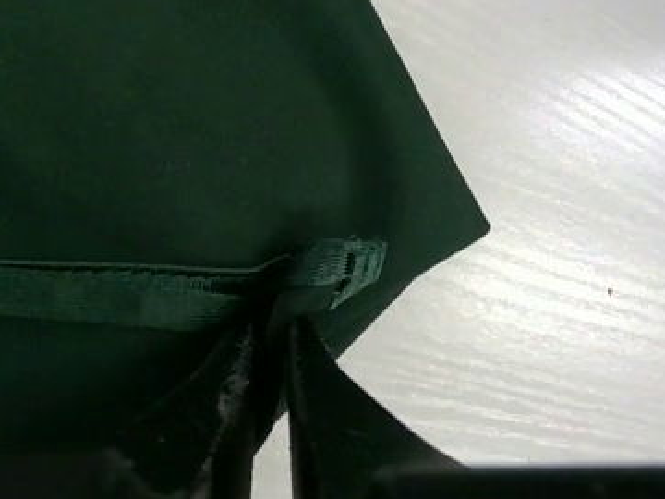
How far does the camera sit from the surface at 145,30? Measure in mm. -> 140
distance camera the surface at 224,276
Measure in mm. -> 149
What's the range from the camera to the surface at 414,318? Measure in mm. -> 179
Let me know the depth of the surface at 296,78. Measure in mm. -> 157
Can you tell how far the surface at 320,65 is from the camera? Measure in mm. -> 159
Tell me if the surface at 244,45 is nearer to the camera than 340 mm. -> Yes.
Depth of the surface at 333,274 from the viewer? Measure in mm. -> 155
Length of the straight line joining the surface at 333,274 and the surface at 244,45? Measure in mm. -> 52
